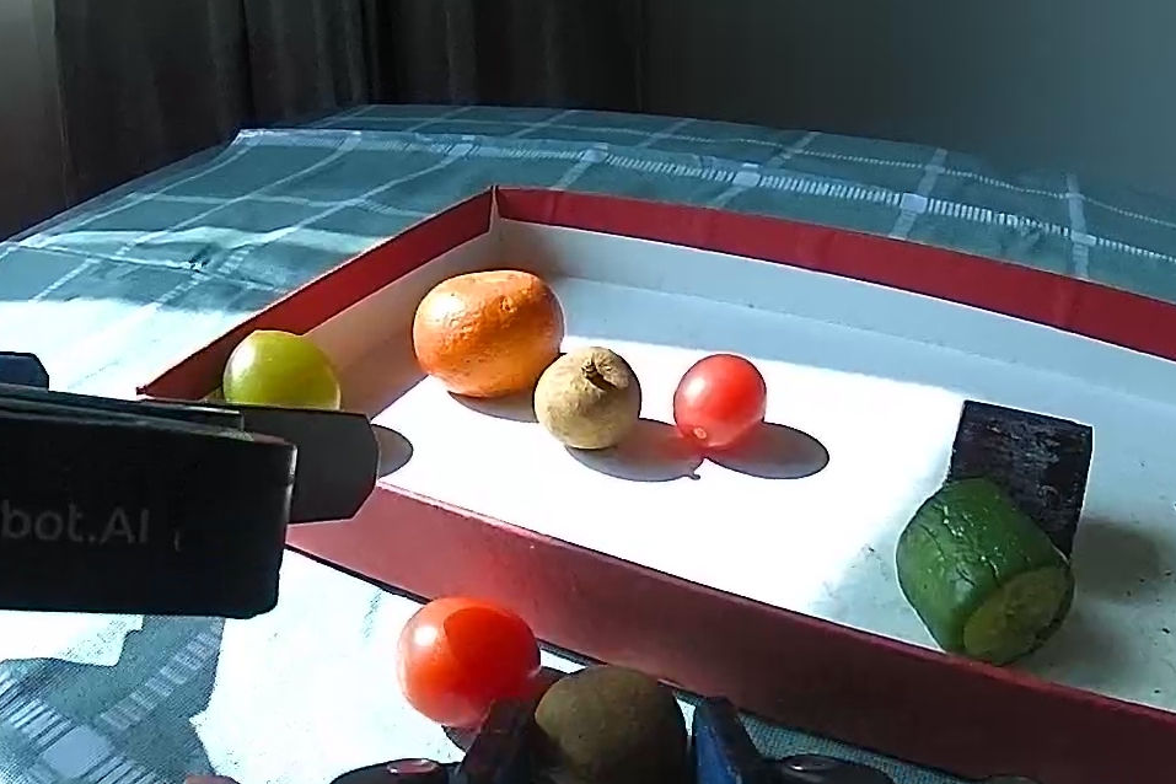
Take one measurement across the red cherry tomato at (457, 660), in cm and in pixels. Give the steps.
Actual span ≈ 2.6 cm
Endpoints: (406, 697), (518, 618)
Span in the image = √((518 − 406)² + (697 − 618)²) = 137 px
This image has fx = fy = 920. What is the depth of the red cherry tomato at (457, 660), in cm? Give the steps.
Distance from the camera = focal length × actual span / span in the image = 920 × 2.6 / 137 = 17.5 cm
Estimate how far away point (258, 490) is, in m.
0.09
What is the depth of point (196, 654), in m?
0.19
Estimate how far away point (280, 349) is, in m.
0.24
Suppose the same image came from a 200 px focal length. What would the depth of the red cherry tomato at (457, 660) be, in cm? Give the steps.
Distance from the camera = focal length × actual span / span in the image = 200 × 2.6 / 137 = 3.8 cm
